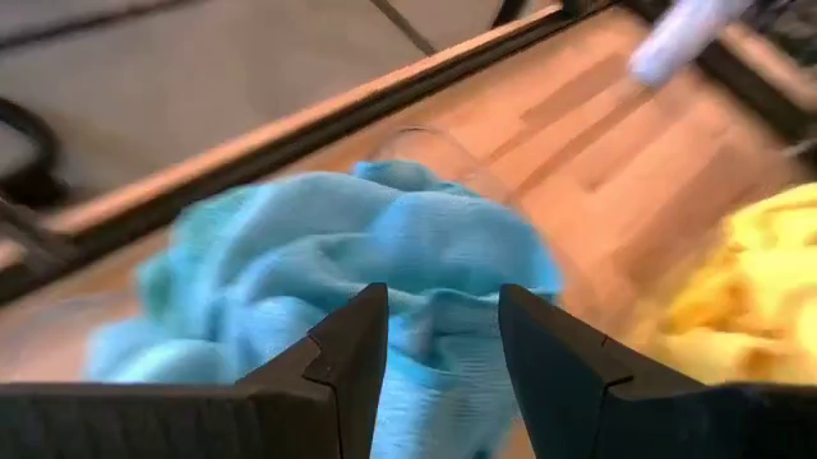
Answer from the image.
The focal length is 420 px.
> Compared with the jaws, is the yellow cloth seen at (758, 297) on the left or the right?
The answer is right.
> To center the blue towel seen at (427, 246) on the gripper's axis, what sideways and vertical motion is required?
The in-plane displacement from the gripper axis to the blue towel seen at (427, 246) amounts to 0.2 cm left and 2.6 cm down.
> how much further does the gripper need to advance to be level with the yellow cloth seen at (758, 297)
I'd say 14.8 cm.
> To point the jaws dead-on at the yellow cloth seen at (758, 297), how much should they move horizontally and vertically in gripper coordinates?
The gripper should go 22.3 cm right and 7.9 cm down.
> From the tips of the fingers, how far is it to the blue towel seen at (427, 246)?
11.0 cm from the fingertips.
